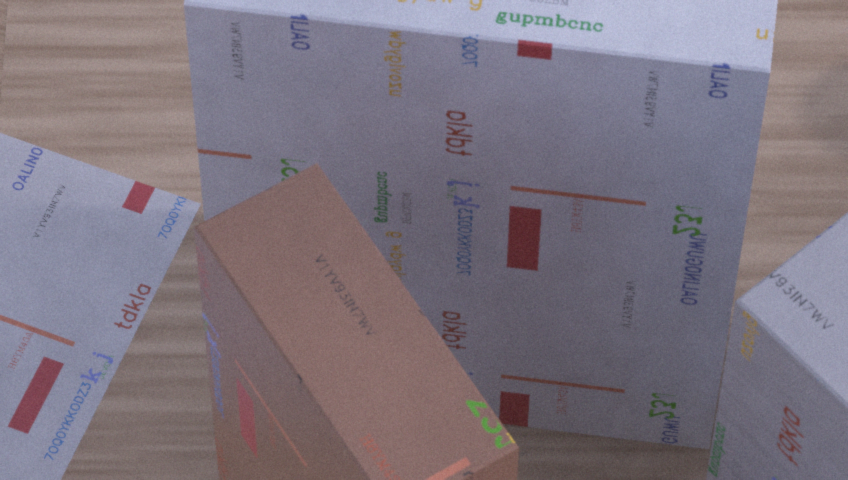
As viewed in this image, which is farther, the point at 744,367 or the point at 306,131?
the point at 306,131

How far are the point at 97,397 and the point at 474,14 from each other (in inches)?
9.49

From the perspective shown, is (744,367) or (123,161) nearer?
(744,367)

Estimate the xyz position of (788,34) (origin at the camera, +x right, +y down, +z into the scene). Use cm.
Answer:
(12.0, -6.8, 117.1)

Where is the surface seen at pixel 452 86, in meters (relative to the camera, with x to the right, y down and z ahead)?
(0.007, -0.040, 0.935)

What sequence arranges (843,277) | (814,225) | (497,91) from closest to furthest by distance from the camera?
1. (843,277)
2. (497,91)
3. (814,225)

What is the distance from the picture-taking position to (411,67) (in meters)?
0.930

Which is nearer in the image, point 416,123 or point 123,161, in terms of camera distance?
point 416,123

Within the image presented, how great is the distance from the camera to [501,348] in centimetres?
105.5

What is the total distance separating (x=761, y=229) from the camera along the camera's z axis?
1133mm

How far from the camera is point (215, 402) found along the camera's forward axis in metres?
0.982

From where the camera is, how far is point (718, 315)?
1.020 metres

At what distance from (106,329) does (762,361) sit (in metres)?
0.295

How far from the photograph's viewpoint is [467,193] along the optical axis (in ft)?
3.219

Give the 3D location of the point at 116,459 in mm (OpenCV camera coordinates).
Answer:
(-94, 67, 1090)

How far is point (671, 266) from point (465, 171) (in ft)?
0.230

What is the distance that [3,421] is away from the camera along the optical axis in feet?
3.597

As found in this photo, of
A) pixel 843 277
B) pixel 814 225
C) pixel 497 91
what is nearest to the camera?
pixel 843 277

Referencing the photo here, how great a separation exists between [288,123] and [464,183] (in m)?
0.052

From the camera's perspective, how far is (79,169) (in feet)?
3.749

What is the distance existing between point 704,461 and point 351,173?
6.92 inches

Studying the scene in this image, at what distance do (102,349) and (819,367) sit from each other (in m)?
0.315

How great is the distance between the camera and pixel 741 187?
95.9 cm
